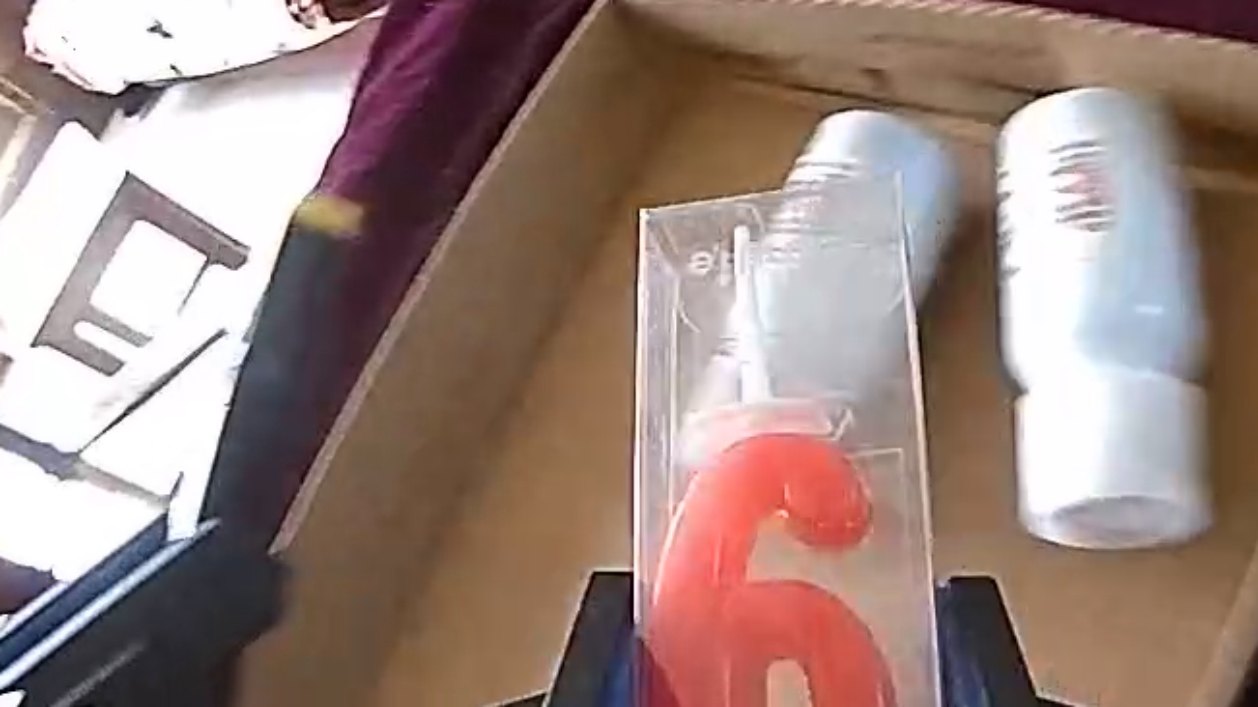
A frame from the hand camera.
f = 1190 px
> If an object at the centre and the white bottle near (1106,327) were listed from right to left, would the white bottle near (1106,327) be listed before or after the centre object?
1. before
2. after
1
> Measuring x from the photo's centre, increasing to the right, is the white bottle near (1106,327)'s horizontal error negative or positive?
1. negative
2. positive
2
